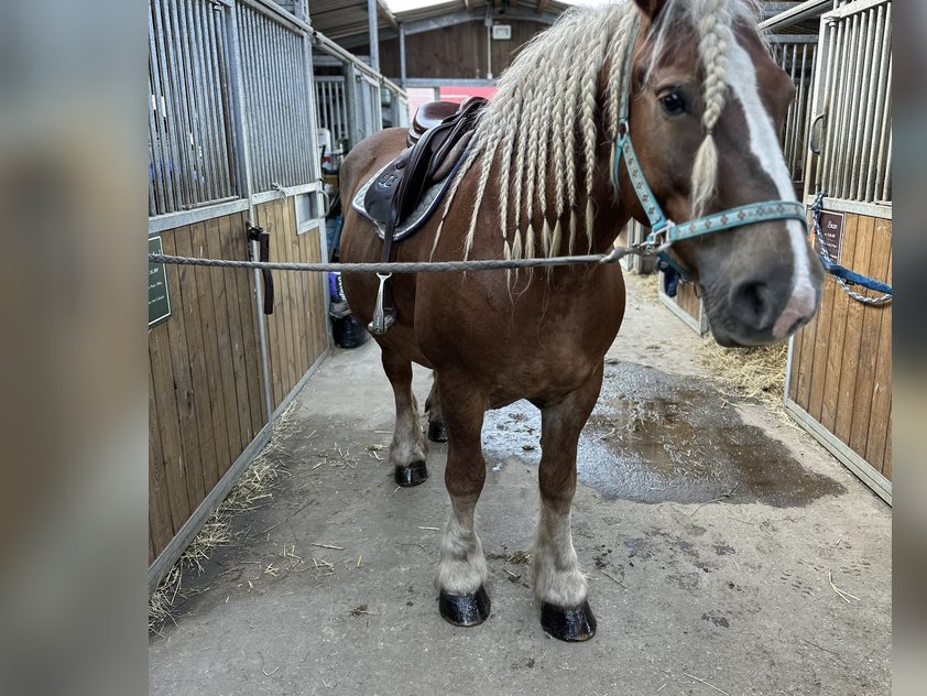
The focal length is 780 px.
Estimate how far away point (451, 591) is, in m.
2.499
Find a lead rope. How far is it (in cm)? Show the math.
Pixel: (414, 269)
Edges: (149, 260), (652, 249)
Apparent size = √((652 - 149)² + (260 - 249)²) = 503 px
Physical size ≈ 123.8 cm
Distance from the camera = focal length · physical size / apparent size = 780 · 123.8 / 503 = 192.0 cm
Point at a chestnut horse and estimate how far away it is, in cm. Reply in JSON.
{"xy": [567, 194], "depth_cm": 203.9}
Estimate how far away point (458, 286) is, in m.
2.241
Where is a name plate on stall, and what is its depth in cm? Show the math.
Pixel: (157, 285)
Edges: (155, 236), (159, 323)
Apparent size = √((159 - 155)² + (323 - 236)²) = 87 px
Physical size ≈ 28.8 cm
Distance from the camera = focal length · physical size / apparent size = 780 · 28.8 / 87 = 258.2 cm
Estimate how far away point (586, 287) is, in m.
2.196
